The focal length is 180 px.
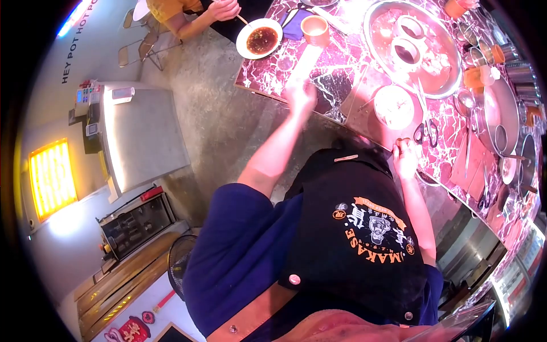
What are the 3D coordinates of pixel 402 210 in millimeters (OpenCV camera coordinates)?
(230, 73, 289)

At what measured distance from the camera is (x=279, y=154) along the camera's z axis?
438 mm

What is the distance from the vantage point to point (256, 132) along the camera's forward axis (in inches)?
59.62

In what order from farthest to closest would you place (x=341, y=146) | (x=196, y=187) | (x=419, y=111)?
(x=196, y=187)
(x=341, y=146)
(x=419, y=111)

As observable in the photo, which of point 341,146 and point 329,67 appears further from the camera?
point 341,146

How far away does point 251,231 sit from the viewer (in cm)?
23.1

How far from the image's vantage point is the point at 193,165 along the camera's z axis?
5.984 feet

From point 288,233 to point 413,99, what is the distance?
1.914ft

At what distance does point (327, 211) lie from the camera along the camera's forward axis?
0.268 meters

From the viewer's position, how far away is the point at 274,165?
431 millimetres

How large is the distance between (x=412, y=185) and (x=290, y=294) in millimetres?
459

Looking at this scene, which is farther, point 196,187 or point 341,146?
point 196,187

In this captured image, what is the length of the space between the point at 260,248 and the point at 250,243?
16 mm

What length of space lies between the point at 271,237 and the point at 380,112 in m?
0.474

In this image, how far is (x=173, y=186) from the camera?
2127mm

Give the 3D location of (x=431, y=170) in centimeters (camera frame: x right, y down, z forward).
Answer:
(54.0, -1.1, 48.9)

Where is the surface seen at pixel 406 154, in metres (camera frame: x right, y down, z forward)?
(0.370, -0.060, 0.450)

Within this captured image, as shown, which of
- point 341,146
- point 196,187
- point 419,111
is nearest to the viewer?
point 419,111

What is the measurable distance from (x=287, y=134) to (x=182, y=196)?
2.193 m

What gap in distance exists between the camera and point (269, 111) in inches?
55.10

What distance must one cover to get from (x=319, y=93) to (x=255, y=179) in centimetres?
36.5

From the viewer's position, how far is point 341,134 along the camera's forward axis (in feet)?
4.343
